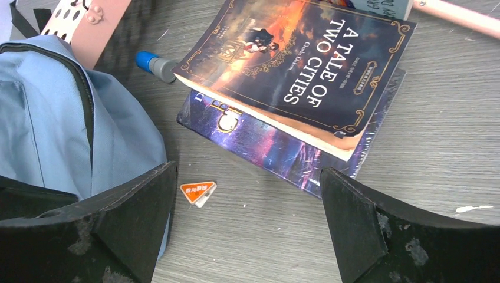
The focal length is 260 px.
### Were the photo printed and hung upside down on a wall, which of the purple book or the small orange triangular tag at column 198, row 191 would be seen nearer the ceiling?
The small orange triangular tag

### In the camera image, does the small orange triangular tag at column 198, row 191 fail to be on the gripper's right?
Yes

